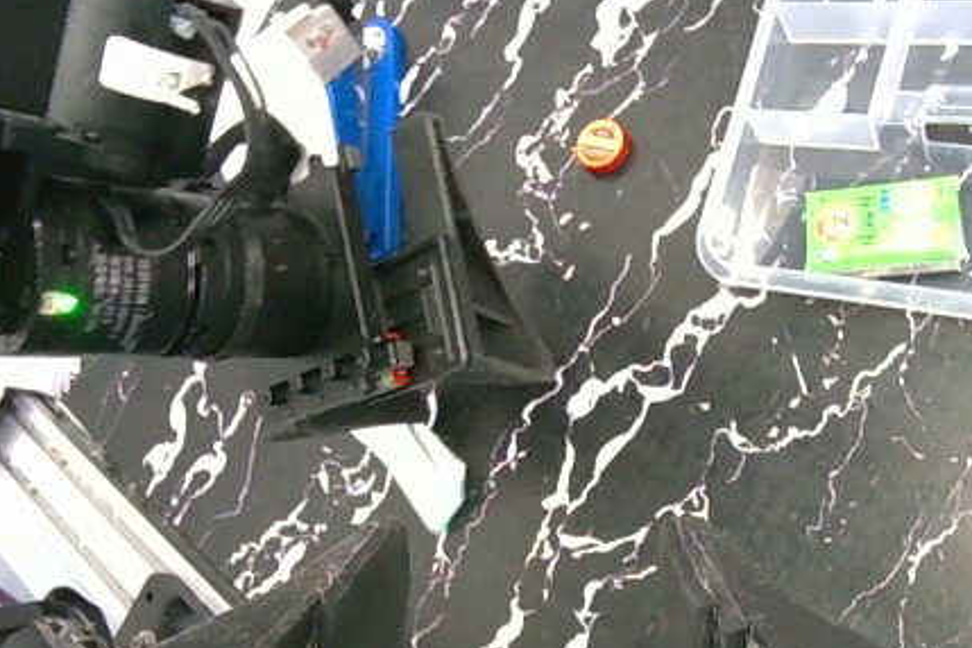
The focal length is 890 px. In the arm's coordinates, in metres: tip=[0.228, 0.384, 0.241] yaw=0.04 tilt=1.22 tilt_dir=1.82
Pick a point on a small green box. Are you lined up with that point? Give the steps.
Small green box: pixel (866, 232)
Spot straight below the gripper: (833, 618)
Gap right in the picture ≈ 0.032 m
Gap up in the picture ≈ 0.140 m
Picture right, in the arm's axes = (cos(yaw), sin(yaw)) = (cos(0.04), sin(0.04)) = (0.999, 0.040)
Picture up, in the arm's axes = (-sin(yaw), cos(yaw)) = (-0.040, 0.999)
Move = gap right * picture right + gap up * picture up = 0.032 * (0.999, 0.040) + 0.140 * (-0.040, 0.999) = (0.026, 0.141) m
Target = tip + move = (0.228, 0.384) + (0.026, 0.141) = (0.254, 0.525) m
Length of the move = sqrt(0.026^2 + 0.141^2) = 0.143 m
Lined up (within 0.02 m)? 0.143 >= 0.02, so no
